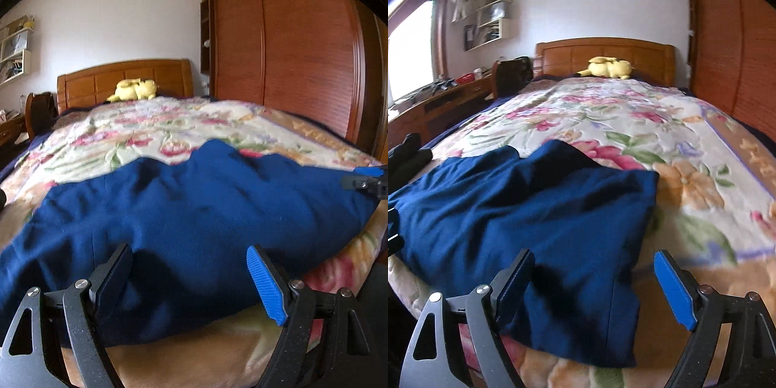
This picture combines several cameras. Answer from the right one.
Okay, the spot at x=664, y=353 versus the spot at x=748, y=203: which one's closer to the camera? spot at x=664, y=353
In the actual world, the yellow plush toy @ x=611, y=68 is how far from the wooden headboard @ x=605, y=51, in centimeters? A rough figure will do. 36
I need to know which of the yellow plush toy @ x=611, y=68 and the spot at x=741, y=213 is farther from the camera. yellow plush toy @ x=611, y=68
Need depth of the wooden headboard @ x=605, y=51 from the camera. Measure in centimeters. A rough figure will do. 140
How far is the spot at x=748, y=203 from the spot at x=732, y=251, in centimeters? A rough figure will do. 14
